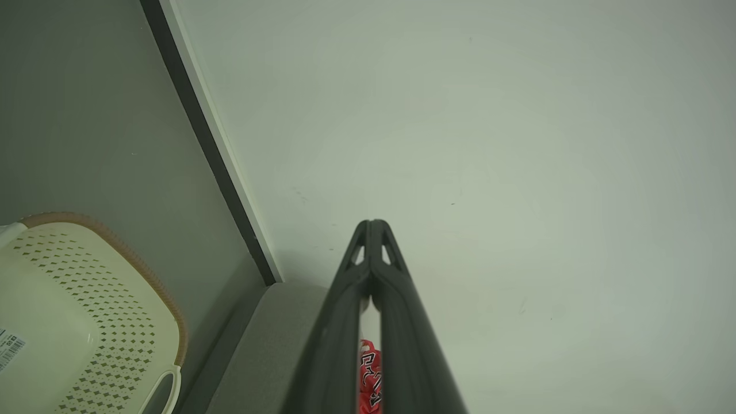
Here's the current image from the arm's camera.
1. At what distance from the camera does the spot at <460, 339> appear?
about 1.024 m
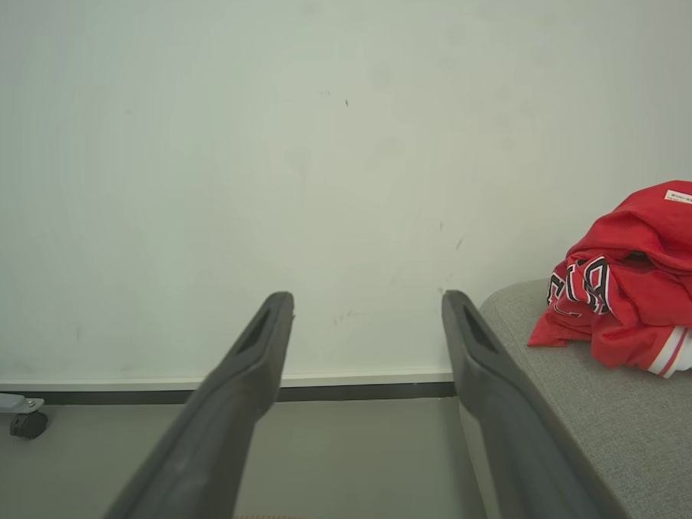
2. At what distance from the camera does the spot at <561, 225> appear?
about 0.614 m
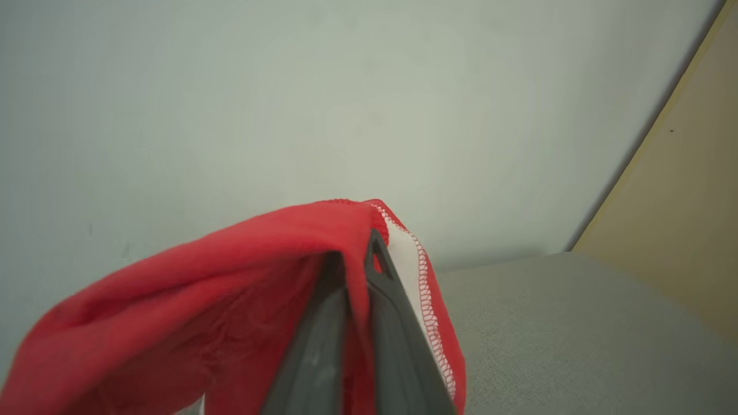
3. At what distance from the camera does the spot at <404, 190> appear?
about 0.468 m
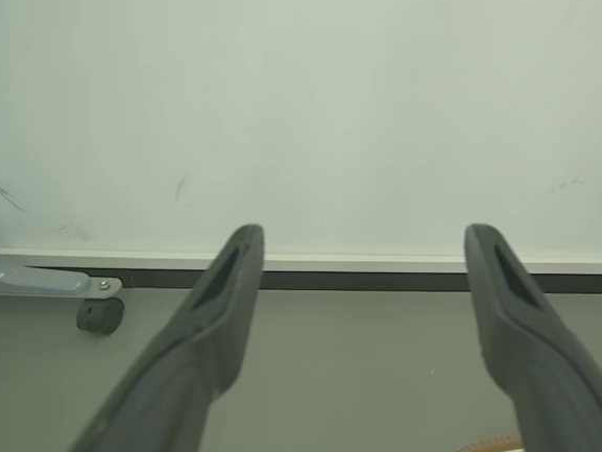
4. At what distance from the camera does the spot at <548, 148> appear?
about 0.666 m
